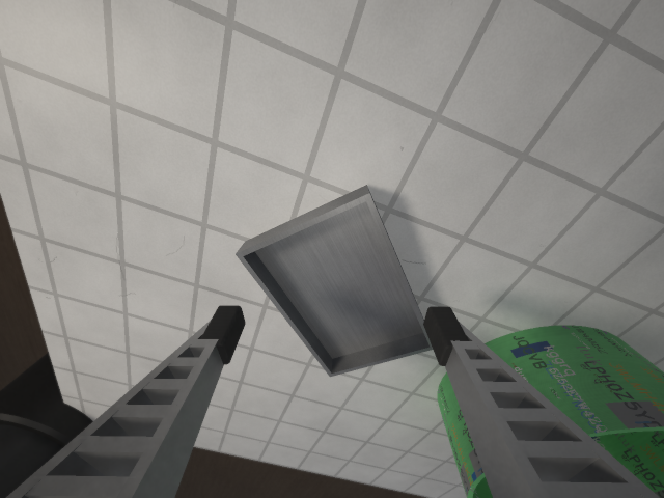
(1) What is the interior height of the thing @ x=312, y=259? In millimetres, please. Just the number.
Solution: 11
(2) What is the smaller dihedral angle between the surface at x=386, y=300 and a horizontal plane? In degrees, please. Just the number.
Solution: 0
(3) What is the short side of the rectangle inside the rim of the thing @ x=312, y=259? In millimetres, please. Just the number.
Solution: 63
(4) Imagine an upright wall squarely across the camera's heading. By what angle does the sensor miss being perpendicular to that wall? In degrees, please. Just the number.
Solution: 29
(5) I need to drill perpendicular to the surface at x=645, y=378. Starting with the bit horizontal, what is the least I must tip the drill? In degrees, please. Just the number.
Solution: 1
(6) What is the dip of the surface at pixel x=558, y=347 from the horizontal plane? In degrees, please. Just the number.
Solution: 88
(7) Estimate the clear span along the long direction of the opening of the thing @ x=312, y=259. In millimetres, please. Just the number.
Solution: 95
